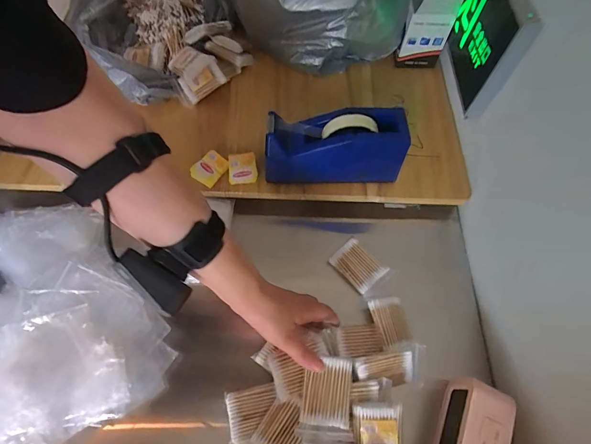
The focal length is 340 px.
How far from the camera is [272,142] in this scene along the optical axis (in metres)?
0.462

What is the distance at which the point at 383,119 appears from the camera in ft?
1.506

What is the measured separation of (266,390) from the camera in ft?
1.376

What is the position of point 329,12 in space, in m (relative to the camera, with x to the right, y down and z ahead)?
(0.054, -0.333, 0.533)

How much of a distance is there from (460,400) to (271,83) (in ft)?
1.923

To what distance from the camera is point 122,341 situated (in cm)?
44.1

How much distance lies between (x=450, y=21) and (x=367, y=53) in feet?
0.461

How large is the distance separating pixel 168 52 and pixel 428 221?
558 millimetres

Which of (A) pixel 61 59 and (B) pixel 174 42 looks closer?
(A) pixel 61 59

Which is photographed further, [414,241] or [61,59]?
[414,241]

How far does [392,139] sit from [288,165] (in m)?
0.151

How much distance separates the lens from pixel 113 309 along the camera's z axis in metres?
0.450

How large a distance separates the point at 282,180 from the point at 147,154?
10.56 inches

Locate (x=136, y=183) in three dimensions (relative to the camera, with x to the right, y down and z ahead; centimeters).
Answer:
(-13.0, -3.2, 27.4)

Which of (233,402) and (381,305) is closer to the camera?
(233,402)

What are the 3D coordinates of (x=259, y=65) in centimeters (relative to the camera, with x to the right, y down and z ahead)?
(-6.6, -29.0, 62.4)

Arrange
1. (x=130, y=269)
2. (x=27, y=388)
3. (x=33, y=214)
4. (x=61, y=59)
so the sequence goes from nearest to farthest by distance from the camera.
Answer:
1. (x=61, y=59)
2. (x=130, y=269)
3. (x=27, y=388)
4. (x=33, y=214)

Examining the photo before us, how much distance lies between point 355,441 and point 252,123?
0.553 m

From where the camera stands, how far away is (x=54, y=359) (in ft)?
1.355

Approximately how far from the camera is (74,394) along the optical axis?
400 mm

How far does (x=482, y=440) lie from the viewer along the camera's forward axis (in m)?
0.355

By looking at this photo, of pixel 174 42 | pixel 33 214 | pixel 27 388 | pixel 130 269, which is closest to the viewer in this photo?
pixel 130 269

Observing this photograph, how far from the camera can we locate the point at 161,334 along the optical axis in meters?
0.452
